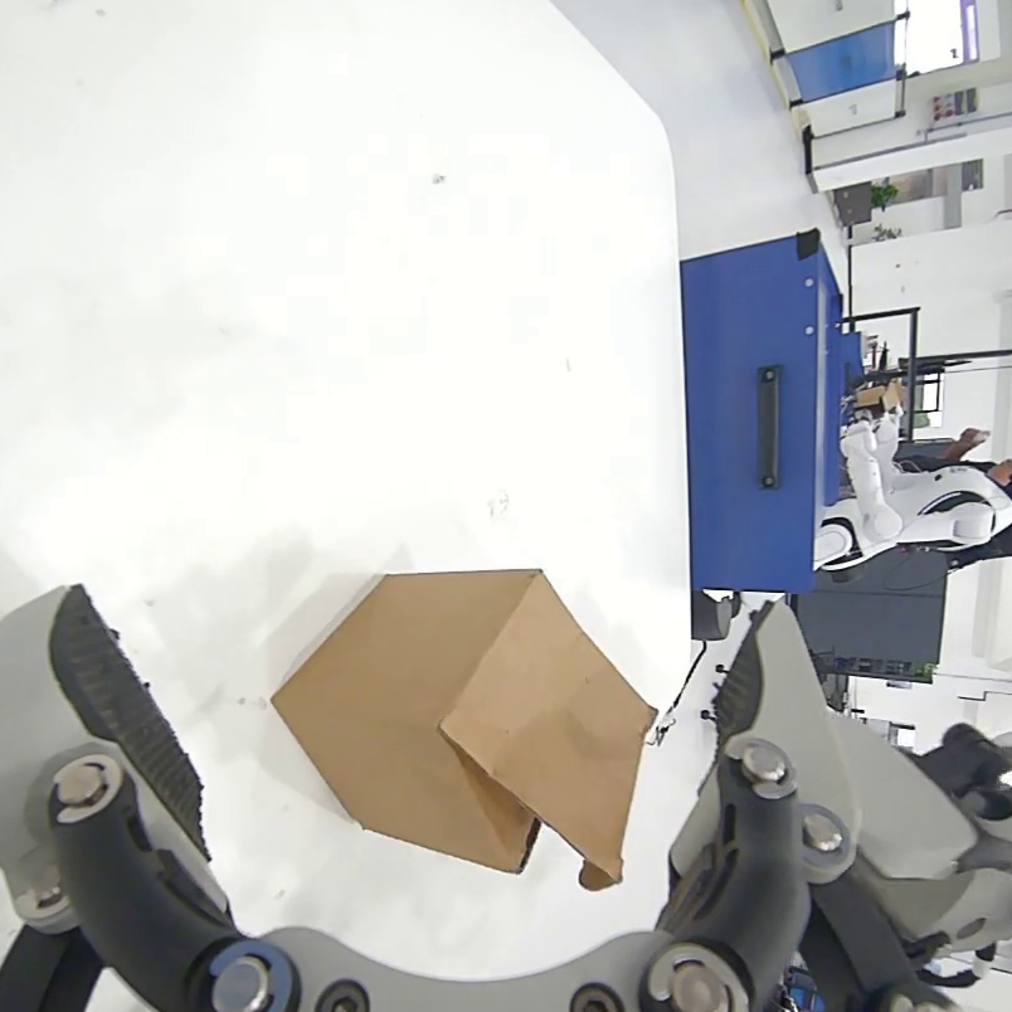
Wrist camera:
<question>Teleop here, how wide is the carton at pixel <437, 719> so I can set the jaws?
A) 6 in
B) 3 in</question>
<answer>A)</answer>
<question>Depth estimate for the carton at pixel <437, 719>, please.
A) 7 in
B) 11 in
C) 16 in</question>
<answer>A)</answer>
